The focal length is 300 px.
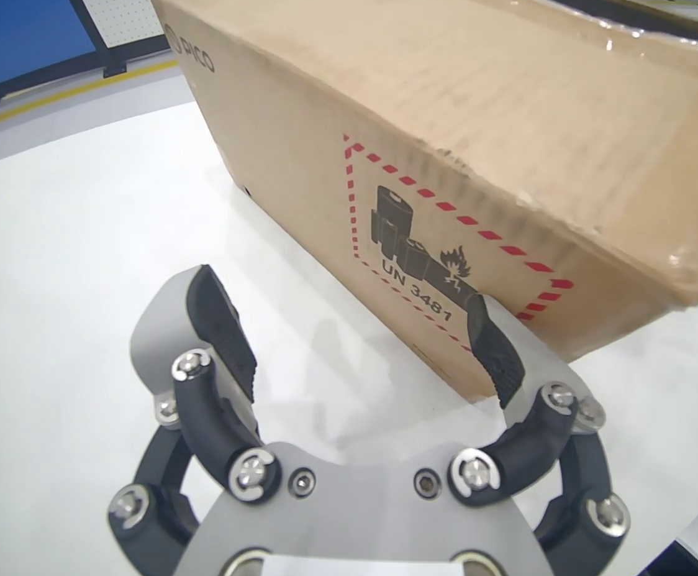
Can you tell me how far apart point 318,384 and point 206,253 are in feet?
0.515

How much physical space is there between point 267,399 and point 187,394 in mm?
137

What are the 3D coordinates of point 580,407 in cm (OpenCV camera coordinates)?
(6.1, 3.2, 7.4)

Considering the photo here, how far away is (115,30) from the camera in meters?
1.557

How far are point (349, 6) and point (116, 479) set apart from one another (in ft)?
0.950

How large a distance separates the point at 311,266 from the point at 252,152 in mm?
98

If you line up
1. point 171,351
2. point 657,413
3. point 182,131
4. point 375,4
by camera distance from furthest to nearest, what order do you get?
point 182,131
point 657,413
point 375,4
point 171,351

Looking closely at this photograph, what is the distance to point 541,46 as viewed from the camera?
0.343 feet

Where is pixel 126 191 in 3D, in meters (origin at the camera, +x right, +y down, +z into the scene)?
(-0.234, -0.101, 0.309)

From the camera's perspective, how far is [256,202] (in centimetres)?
28.4

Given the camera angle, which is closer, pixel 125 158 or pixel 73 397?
pixel 73 397

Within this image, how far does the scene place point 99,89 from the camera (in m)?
1.600

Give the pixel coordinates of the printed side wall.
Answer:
(425, 232)

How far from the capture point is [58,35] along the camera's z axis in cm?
146.0

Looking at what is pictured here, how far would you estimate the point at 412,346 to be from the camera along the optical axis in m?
0.209

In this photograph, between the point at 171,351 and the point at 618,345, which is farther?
the point at 618,345

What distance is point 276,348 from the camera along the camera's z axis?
22.1cm

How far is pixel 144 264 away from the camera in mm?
265
